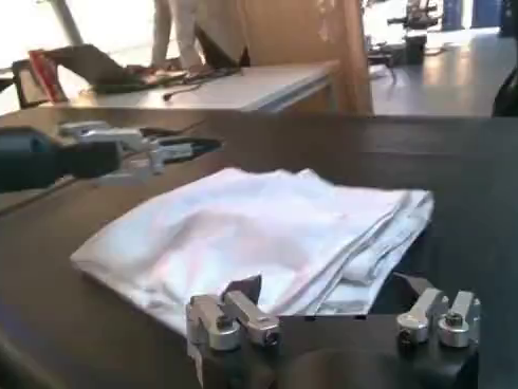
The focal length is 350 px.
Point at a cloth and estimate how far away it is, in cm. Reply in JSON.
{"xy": [291, 228], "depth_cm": 31.1}
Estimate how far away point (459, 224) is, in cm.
32.7
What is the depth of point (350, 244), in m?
0.285
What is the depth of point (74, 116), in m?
1.100
